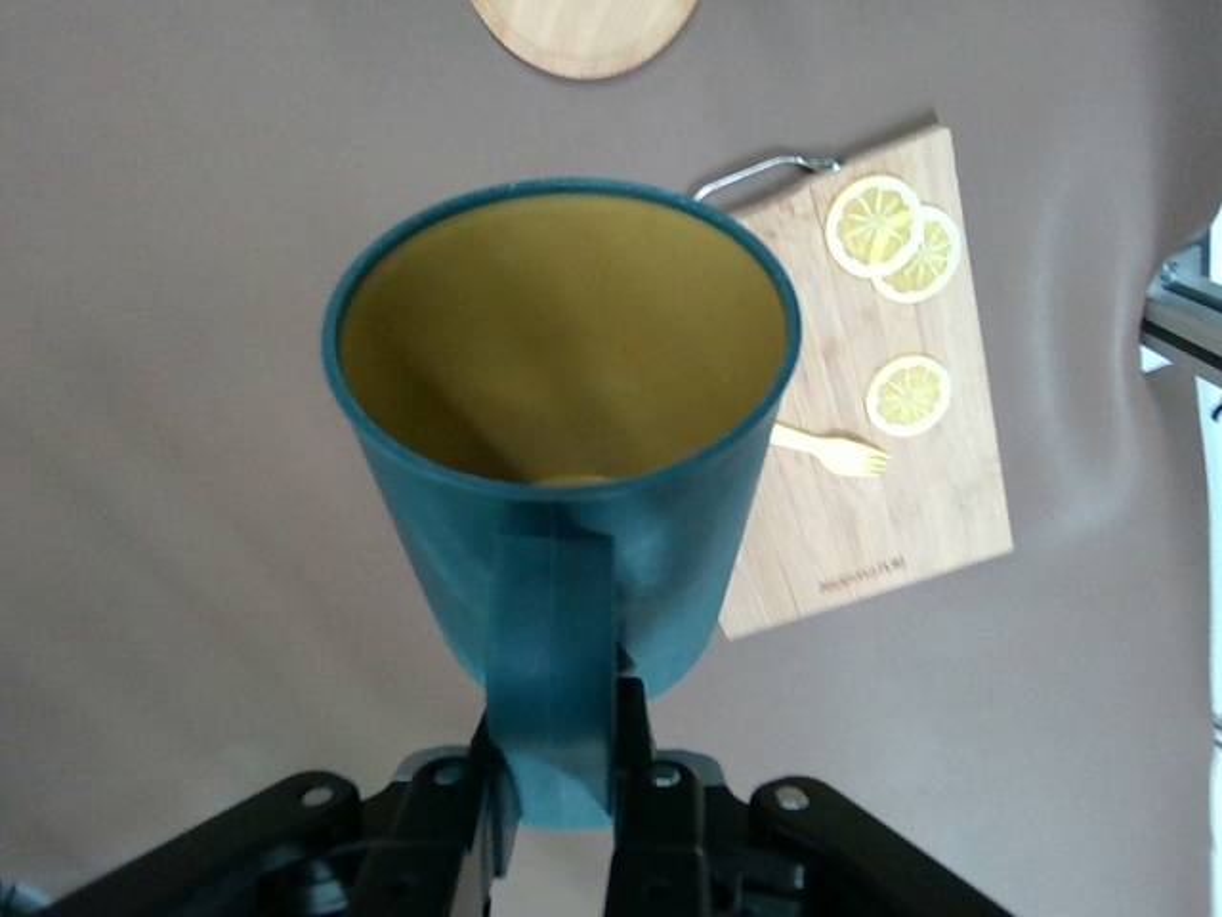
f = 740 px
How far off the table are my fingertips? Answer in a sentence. The tips are 36.2 cm up.
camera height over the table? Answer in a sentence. The camera is at 47.5 cm.
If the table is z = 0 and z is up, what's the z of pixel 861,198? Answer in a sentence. Its height is 1.7 cm.
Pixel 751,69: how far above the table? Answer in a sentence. Its height is 0.0 cm.
